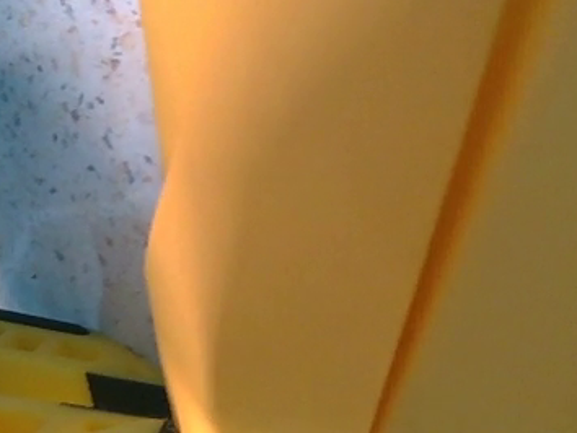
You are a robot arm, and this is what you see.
(1) Which of the point at (x=28, y=201) and the point at (x=387, y=235) is at the greater distance from the camera? Answer in a sentence.
Solution: Out of the point at (x=28, y=201) and the point at (x=387, y=235), the one further from the camera is the point at (x=28, y=201).
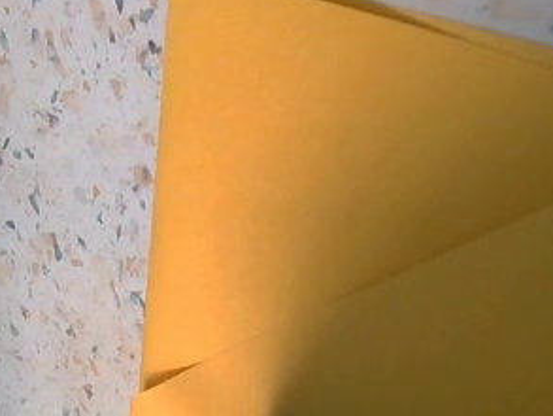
(2) Which of the point at (x=244, y=369) and the point at (x=465, y=118) is at the greater distance from the camera? Answer in a sentence.
Solution: Out of the point at (x=244, y=369) and the point at (x=465, y=118), the one further from the camera is the point at (x=244, y=369).
